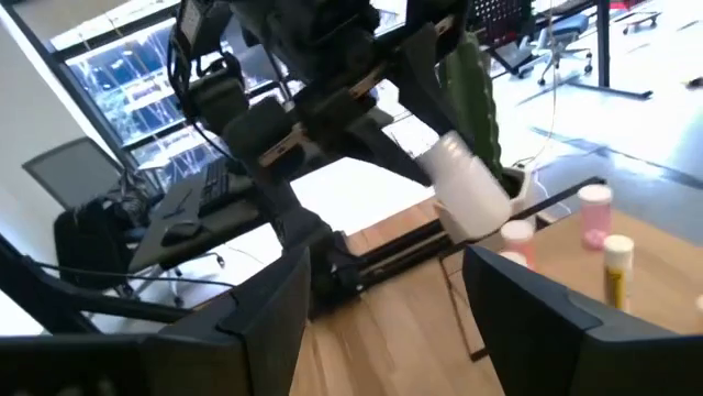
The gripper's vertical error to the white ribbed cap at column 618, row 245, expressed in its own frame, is 66 mm down.
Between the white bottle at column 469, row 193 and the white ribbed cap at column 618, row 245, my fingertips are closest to the white bottle.
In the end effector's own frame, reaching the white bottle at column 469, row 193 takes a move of 60 mm right, 22 mm down and 120 mm forward.
